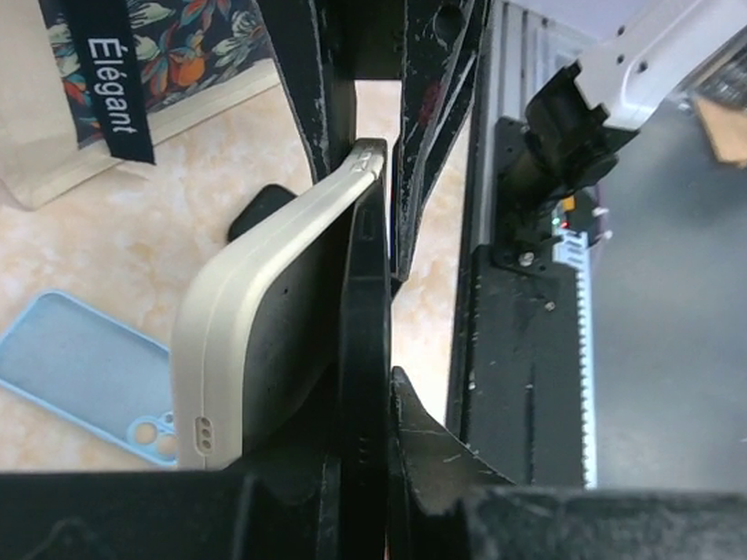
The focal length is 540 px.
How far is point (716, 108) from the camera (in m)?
0.750
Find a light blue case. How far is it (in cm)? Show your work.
Pixel: (69, 358)
Edge pixels: (74, 422), (125, 326)
Size in pixels = sqrt((125 - 74)^2 + (422 - 326)^2) = 109 px
Physical size ≈ 7.6 cm
Distance = focal length * physical size / size in pixels = 540 * 7.6 / 109 = 37.7 cm
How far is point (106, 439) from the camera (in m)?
0.368
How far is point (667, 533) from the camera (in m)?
0.031
